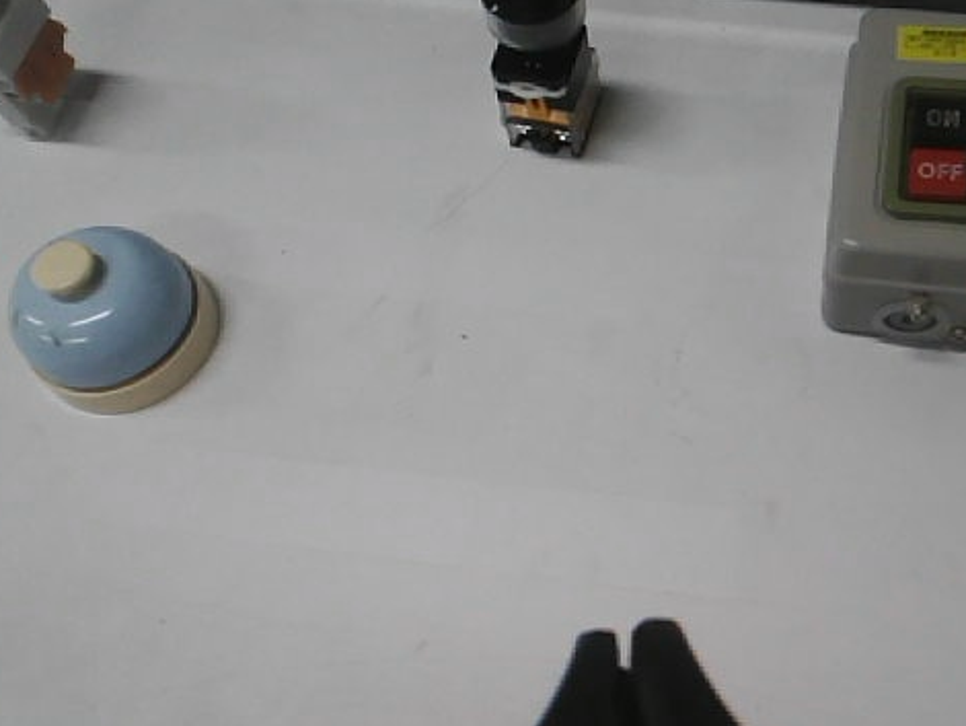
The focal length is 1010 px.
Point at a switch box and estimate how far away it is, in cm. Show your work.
Pixel: (930, 216)
Edge pixels: (919, 341), (949, 16)
Size in pixels = sqrt((949 - 919)**2 + (341 - 16)**2) = 326 px
Real size ~ 10.7 cm
Distance from the camera = focal length * real size / size in pixels = 1010 * 10.7 / 326 = 33.2 cm
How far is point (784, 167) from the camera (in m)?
0.380
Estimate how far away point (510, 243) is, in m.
0.373
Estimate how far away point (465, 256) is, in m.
0.372
